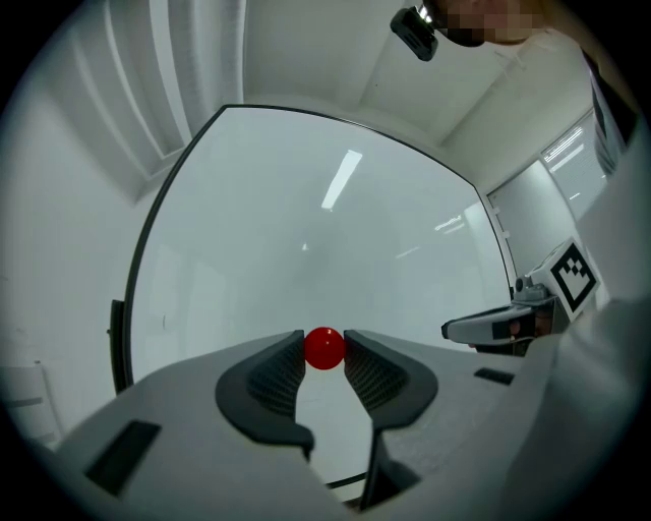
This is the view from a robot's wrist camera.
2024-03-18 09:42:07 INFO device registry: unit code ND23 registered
Tell me the distance from the viewpoint to the spot at (331, 215). Reply in plain English.
The depth of the spot at (331, 215) is 0.269m.

Of the two, the spot at (448, 230) and the small round red magnet at (324, 348), which one is farther back? Reply in plain English.
Checking the spot at (448, 230) against the small round red magnet at (324, 348), the farther from the camera turns out to be the spot at (448, 230).

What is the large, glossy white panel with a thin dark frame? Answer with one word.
Whiteboard

Need to know the nearer one: the spot at (422, 309) or the spot at (309, 321). Reply in plain English.
Looking at the spot at (422, 309) and the spot at (309, 321), what sits nearer the lens is the spot at (309, 321).

How far does the camera sit from the whiteboard at (306, 234)? Reply in plain English.
The whiteboard at (306, 234) has a depth from the camera of 0.244m.

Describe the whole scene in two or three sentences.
A wide-angle camera looks past a gripper with two dark, ridged fingers, with a round red object between their tips. Behind it is a large white board with a dark frame, reflecting ceiling lights in a pale room. A person is partly visible at the top right, and a device with a black-and-white square marker is on the right.

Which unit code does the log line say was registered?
ND23

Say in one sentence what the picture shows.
A gripper with dark fingers has a round red object between its tips in front of a large whiteboard.

